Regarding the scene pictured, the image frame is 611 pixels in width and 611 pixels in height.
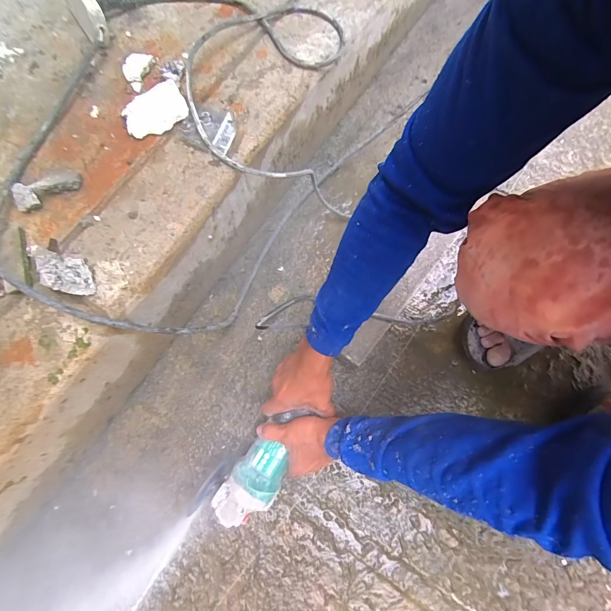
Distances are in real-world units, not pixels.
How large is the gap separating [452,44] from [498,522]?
0.99m

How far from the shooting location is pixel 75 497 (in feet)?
1.68

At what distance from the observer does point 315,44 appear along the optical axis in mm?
528

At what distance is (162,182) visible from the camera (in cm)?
45.9

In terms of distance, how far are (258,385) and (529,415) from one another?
1.519 ft

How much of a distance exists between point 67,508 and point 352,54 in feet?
2.85

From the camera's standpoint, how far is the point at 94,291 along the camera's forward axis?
0.41 m

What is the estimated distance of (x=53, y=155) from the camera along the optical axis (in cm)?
46.3

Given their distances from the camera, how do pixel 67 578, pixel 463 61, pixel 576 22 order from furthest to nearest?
pixel 67 578, pixel 463 61, pixel 576 22

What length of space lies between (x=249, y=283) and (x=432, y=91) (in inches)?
16.65

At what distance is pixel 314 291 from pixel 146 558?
0.49 m

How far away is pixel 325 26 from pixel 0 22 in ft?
1.66

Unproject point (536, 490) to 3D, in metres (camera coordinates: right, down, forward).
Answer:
(0.177, 0.142, 0.250)

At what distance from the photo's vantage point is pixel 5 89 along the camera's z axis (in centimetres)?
47.9

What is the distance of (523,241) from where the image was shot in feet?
0.78

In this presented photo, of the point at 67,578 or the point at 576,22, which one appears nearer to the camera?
the point at 576,22

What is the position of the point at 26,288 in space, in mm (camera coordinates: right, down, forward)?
(-322, -19, 376)

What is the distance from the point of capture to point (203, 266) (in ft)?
1.74

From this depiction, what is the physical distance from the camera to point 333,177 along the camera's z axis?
2.199ft

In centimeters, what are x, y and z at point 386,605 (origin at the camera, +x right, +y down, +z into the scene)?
(11.9, 44.1, 48.1)

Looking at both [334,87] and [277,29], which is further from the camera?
[334,87]

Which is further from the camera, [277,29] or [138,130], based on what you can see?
[277,29]

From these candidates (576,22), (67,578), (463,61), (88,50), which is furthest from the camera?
(88,50)
